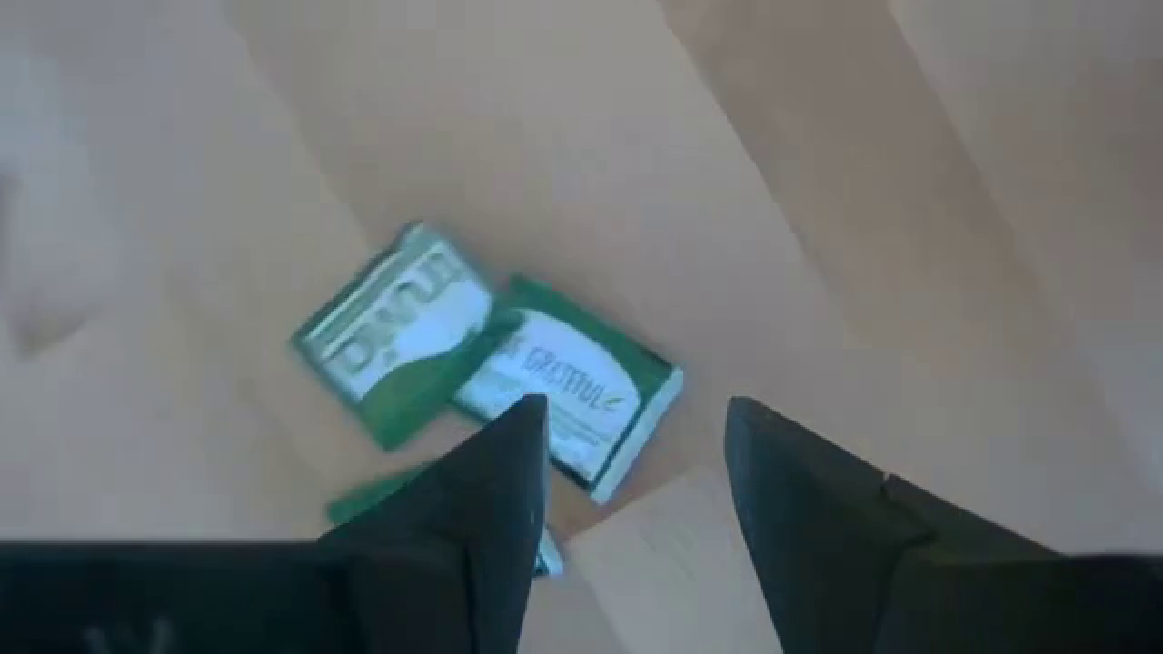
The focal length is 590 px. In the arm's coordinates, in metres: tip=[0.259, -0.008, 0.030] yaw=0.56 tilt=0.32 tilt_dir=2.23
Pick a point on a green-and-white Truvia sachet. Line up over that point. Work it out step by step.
Green-and-white Truvia sachet: at (571, 360)
Going straight down, the gripper lands at: (628, 392)
Offset right in the image ≈ -0.014 m
Offset up in the image ≈ 0.008 m
Image right, in the arm's axes = (cos(yaw), sin(yaw)) = (cos(0.56), sin(0.56)) = (0.847, 0.531)
Image up, in the arm's axes = (-sin(yaw), cos(yaw)) = (-0.531, 0.847)
Move = offset right × image right + offset up × image up = -0.014 × (0.847, 0.531) + 0.008 × (-0.531, 0.847) = (-0.016, -0.001) m
New position = tip + move = (0.259, -0.008) + (-0.016, -0.001) = (0.243, -0.009) m
Length of the move = √((-0.016)² + (-0.001)²) = 0.016 m
Already lined up (within 0.02 m)? 0.016 < 0.02, so yes
